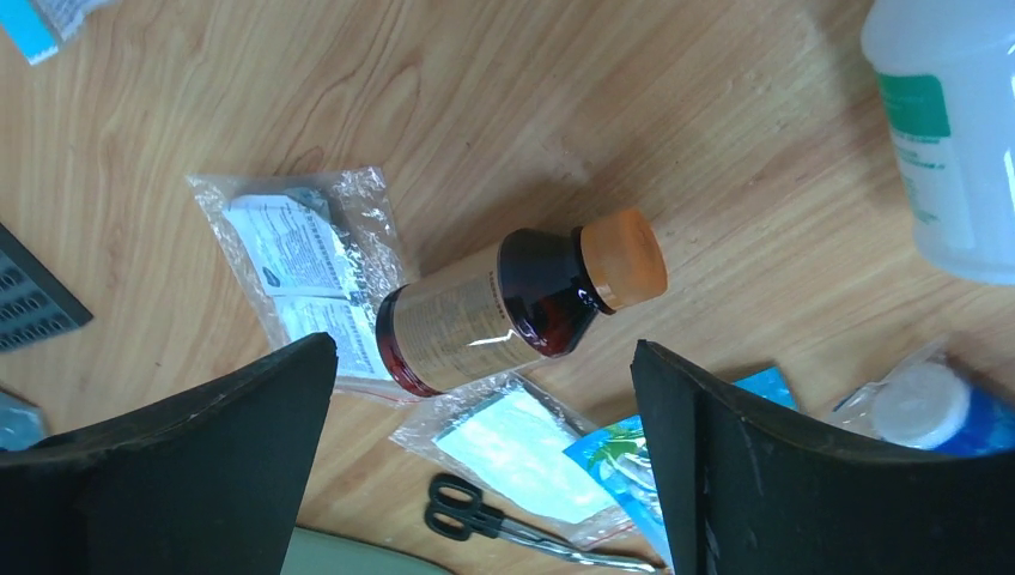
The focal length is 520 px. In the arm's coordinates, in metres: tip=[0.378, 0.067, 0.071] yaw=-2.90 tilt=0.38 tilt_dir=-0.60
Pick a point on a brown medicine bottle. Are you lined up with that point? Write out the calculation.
Brown medicine bottle: pixel (502, 312)
Spot straight below the gripper: (494, 319)
Offset right in the picture ≈ 0.003 m
Offset up in the picture ≈ 0.002 m
Picture right, in the arm's axes = (cos(yaw), sin(yaw)) = (cos(-2.90), sin(-2.90)) = (-0.971, -0.239)
Picture up, in the arm's axes = (-sin(yaw), cos(yaw)) = (0.239, -0.971)
Move = offset right * picture right + offset up * picture up = 0.003 * (-0.971, -0.239) + 0.002 * (0.239, -0.971) = (-0.002, -0.003) m
Goal = tip + move = (0.378, 0.067) + (-0.002, -0.003) = (0.376, 0.064) m
Distance to move = sqrt((-0.002)^2 + (-0.003)^2) = 0.004 m
Lined up (within 0.02 m)? 0.004 < 0.02, so yes
